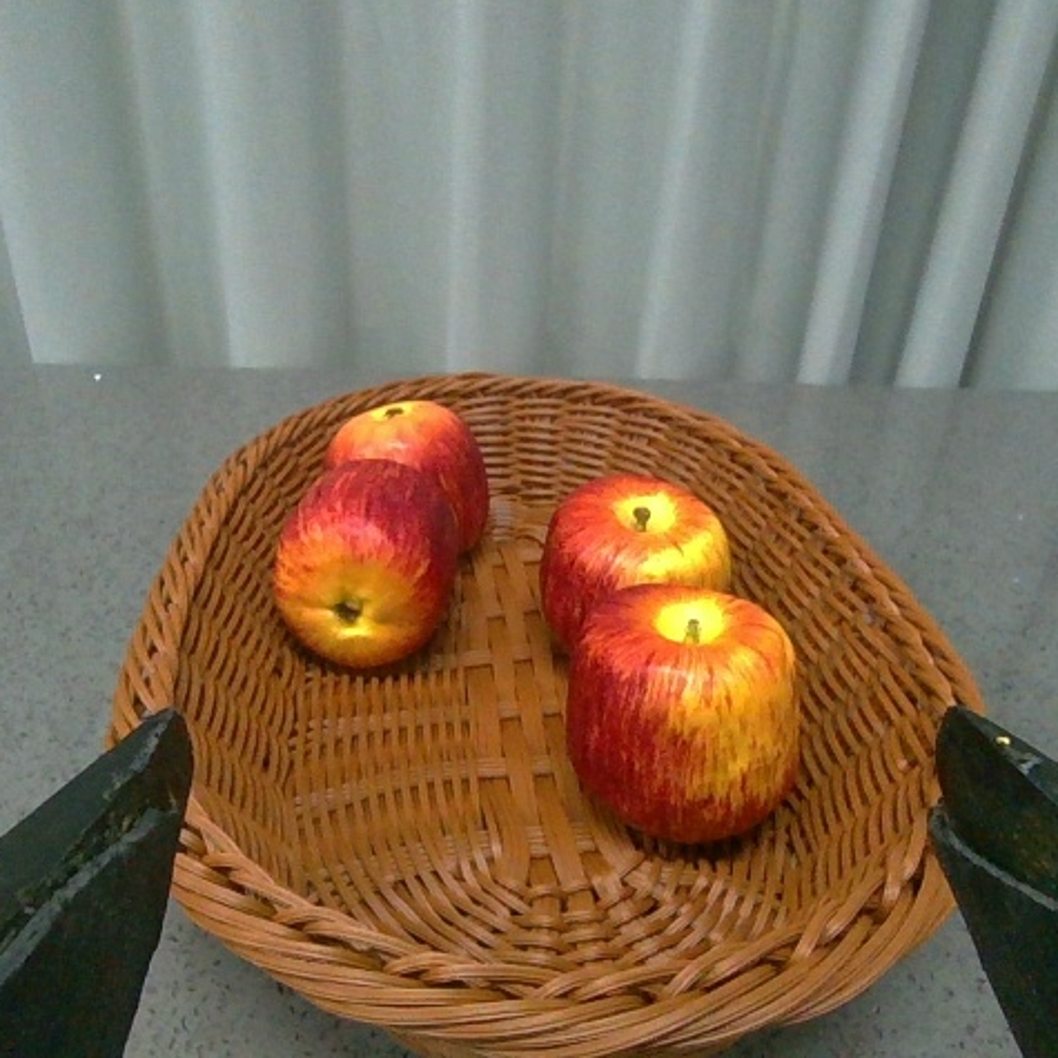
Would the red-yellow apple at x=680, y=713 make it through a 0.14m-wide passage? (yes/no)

yes

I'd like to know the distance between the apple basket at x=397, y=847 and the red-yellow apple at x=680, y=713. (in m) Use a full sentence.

The distance from the apple basket at x=397, y=847 to the red-yellow apple at x=680, y=713 is 0.093m.

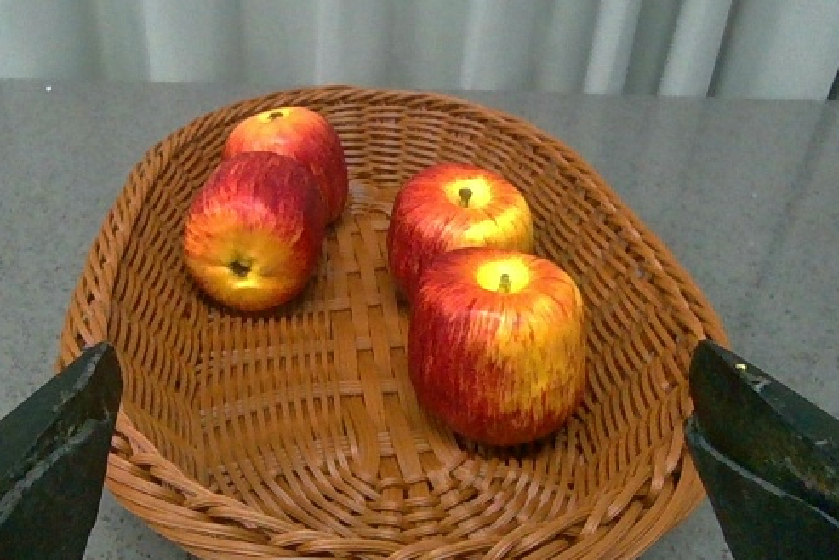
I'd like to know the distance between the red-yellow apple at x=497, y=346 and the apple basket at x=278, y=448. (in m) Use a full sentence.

The distance from the red-yellow apple at x=497, y=346 to the apple basket at x=278, y=448 is 0.094m.

